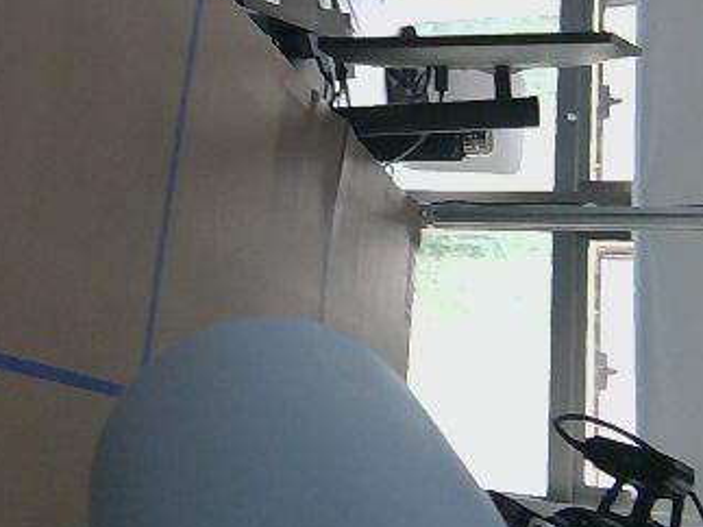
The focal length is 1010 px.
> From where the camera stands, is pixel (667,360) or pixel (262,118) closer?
Pixel (262,118) is closer.
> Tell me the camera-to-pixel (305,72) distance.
Close to 1263 mm.
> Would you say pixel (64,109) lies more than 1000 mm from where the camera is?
no
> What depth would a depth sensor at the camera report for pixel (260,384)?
Maybe 205 mm.
